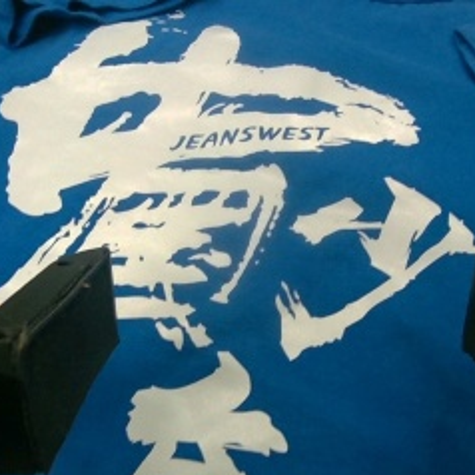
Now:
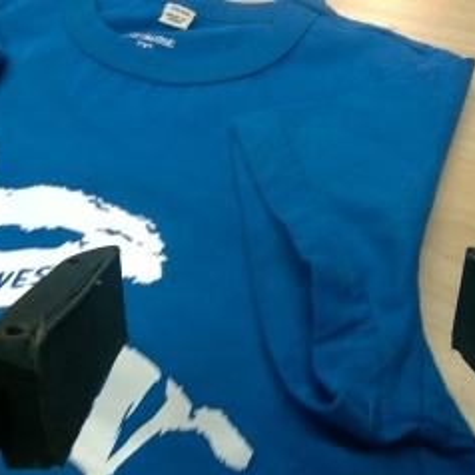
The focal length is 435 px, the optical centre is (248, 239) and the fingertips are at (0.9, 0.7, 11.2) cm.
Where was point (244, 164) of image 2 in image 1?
out of view
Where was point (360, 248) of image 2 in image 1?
out of view
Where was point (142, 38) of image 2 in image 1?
out of view
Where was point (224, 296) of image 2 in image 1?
out of view
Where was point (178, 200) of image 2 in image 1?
[422, 84]
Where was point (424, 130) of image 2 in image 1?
out of view
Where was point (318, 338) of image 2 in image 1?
out of view
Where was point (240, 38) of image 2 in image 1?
out of view
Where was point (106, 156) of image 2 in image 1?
[344, 49]
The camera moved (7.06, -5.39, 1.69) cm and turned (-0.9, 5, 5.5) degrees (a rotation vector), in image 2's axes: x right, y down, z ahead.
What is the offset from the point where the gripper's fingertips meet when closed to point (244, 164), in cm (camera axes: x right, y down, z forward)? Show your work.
Same point in image 1: out of view, so can't triangulate
Depth by eye ~ 16.3 cm
Right of the camera = (x - centre x) * depth / focal length = (244 - 248) * 16.3 / 435 = -0.1 cm
Down from the camera = (y - centre y) * depth / focal length = (164 - 239) * 16.3 / 435 = -2.8 cm
Offset = (right, down, depth) - fingertips = (-0.1, -2.8, 16.3) - (0.9, 0.7, 11.2) = (-1.0, -3.5, 5.1) cm
Would the fingertips close on that exact spot? no
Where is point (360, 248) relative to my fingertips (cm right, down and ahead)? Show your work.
Same point in image 1: out of view, so can't triangulate
Depth by eye ~ 13.5 cm
Right of the camera = (x - centre x) * depth / focal length = (360 - 248) * 13.5 / 435 = 3.5 cm
Down from the camera = (y - centre y) * depth / focal length = (248 - 239) * 13.5 / 435 = 0.3 cm
Offset = (right, down, depth) - fingertips = (3.5, 0.3, 13.5) - (0.9, 0.7, 11.2) = (2.6, -0.4, 2.3) cm
Would the fingertips close on that exact spot? no
